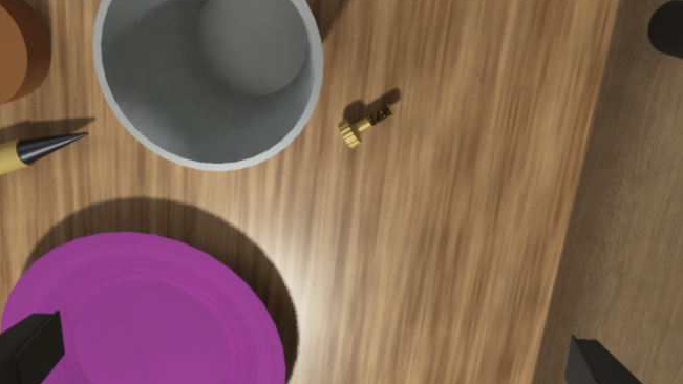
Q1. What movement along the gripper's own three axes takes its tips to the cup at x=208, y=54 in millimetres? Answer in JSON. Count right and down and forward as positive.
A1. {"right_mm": -71, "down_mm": -34, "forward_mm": 192}

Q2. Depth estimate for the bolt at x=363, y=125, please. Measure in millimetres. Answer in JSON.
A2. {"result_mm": 307}

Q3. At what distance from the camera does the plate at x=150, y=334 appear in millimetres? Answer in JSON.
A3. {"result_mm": 354}

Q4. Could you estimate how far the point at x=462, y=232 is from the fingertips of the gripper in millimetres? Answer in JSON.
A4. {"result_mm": 209}

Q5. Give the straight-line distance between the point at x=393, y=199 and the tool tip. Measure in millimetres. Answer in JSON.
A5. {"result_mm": 199}

